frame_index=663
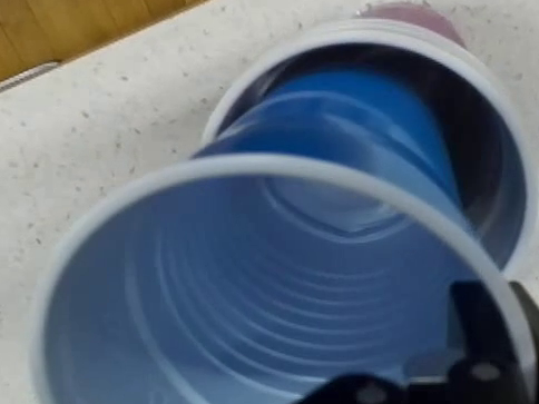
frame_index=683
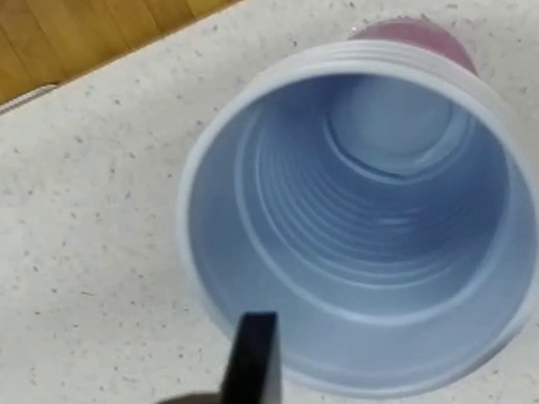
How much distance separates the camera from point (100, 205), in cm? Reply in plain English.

Close to 38.1 centimetres.

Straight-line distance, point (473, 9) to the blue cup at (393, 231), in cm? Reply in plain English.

Roughly 9.1 centimetres in a straight line.

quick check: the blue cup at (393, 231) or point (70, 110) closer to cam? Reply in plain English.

That would be the blue cup at (393, 231).

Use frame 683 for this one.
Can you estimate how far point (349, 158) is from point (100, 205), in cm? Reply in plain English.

The distance is about 12.1 centimetres.

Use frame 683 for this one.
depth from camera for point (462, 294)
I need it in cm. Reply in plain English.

Estimated at 25.0 centimetres.

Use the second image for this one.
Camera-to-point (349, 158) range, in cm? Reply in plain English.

The depth is 33.3 centimetres.

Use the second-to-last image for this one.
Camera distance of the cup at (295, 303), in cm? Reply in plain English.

Roughly 20.7 centimetres.

